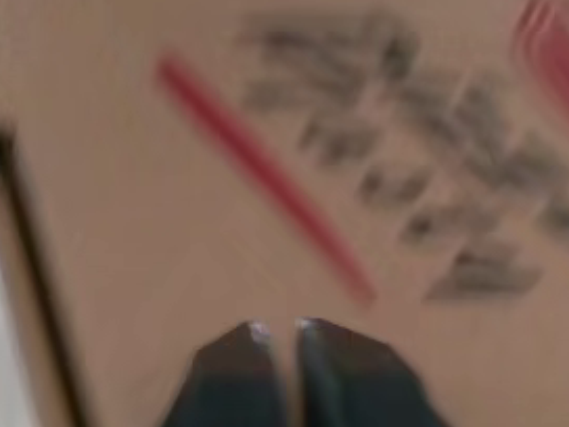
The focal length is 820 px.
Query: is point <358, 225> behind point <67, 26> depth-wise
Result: No
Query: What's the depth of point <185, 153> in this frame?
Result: Somewhere near 129mm.
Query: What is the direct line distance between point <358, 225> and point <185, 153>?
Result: Around 29mm, point to point.
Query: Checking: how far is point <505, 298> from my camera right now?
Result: It's roughly 118mm from the lens.
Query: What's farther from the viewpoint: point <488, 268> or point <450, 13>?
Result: It would be point <450, 13>.
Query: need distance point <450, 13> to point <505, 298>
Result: The distance is about 67mm.
